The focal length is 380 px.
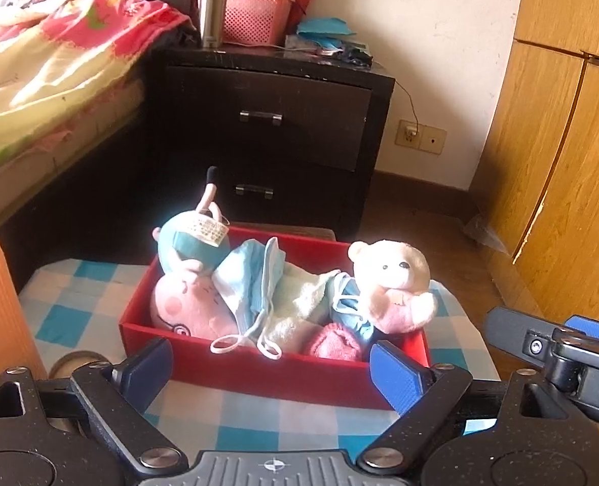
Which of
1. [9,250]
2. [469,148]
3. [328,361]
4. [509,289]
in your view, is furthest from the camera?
[469,148]

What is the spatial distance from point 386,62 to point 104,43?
82.8 centimetres

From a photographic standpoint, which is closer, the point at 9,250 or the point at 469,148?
the point at 9,250

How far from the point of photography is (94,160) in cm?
62.1

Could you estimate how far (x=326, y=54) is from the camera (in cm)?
84.9

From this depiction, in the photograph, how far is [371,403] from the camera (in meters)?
0.345

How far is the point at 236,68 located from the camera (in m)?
0.752

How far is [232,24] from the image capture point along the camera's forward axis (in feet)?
2.770

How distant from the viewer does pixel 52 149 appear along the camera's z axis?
47.7 centimetres

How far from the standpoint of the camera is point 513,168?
3.223ft

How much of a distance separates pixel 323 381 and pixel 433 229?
3.379 feet

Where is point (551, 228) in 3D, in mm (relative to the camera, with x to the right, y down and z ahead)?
(615, -42, 778)

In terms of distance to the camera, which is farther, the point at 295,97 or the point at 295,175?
the point at 295,175

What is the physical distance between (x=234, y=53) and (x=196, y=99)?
135 millimetres

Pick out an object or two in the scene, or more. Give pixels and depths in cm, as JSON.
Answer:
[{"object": "dark wooden nightstand", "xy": [275, 120], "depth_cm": 79.0}, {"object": "pink lattice basket", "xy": [257, 18], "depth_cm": 84.0}, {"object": "plush pink pig", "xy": [186, 292], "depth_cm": 33.7}, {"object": "fuzzy cream teddy bear", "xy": [394, 284], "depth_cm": 35.8}, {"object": "fluffy pale towel", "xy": [300, 302], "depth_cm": 36.5}, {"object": "blue-and-white checked cloth", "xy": [87, 292], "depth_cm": 41.2}]

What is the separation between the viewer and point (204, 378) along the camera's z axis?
1.103 ft

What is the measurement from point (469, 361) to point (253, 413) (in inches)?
10.45

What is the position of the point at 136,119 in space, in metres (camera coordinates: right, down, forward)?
(-0.369, -0.288, 0.782)
